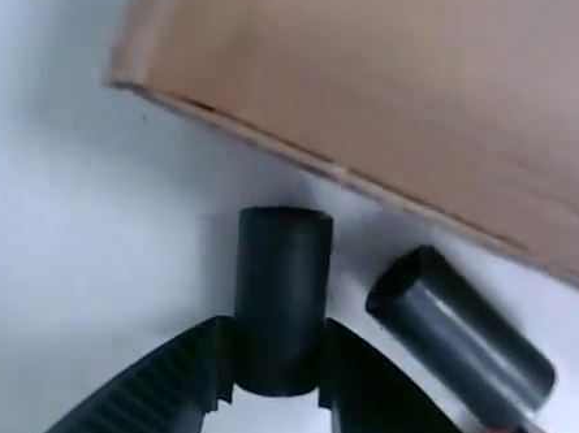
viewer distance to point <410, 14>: 11.1 centimeters
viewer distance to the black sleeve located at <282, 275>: 10.5 centimeters
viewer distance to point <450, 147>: 11.3 centimeters
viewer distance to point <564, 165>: 11.3 centimeters
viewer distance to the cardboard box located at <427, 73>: 11.2 centimeters
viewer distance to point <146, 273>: 12.0 centimeters
